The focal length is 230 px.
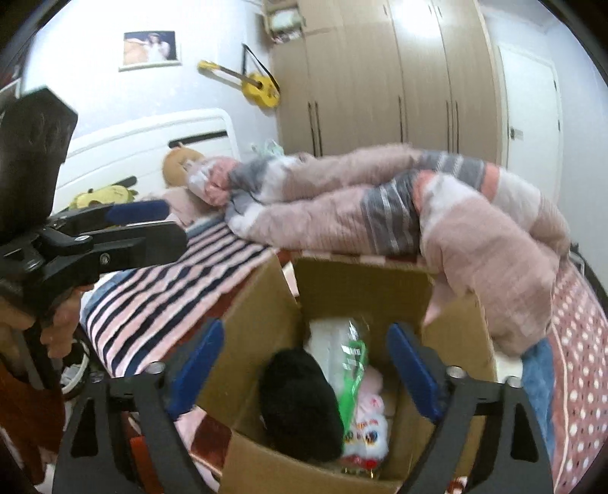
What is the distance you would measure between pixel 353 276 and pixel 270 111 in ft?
8.007

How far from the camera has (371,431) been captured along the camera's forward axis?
166 mm

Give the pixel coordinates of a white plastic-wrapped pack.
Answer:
(336, 342)

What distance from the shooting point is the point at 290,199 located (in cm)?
69.9

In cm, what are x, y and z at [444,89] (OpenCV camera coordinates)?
(114.8, -138.2, 125.6)

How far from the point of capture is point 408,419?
0.163 metres

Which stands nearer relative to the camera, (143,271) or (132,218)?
(132,218)

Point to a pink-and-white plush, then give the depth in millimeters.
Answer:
(367, 426), 172 millimeters

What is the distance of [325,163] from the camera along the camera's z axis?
0.627 metres

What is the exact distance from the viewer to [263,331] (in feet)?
0.642

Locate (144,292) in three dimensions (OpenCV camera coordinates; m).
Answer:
(-0.433, 0.089, 0.528)

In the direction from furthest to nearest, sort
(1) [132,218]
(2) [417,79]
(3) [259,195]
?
(2) [417,79] > (3) [259,195] > (1) [132,218]

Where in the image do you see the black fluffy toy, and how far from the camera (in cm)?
[300, 403], 14.0 cm

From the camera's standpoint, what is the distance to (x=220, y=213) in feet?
3.321

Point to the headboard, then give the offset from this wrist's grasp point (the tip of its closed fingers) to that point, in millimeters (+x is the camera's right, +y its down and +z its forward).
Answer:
[152, 148], offset (-885, -685, 922)

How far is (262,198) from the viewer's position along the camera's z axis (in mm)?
785

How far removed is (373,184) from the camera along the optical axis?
55.6 centimetres

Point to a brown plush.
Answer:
(181, 162)

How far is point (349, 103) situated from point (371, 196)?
5.819ft

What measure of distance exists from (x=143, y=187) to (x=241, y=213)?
76.5 cm

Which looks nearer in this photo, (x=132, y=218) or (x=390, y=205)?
(x=132, y=218)

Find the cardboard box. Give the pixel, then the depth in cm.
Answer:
[262, 327], 19.5 cm

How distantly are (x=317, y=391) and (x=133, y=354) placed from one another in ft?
1.340
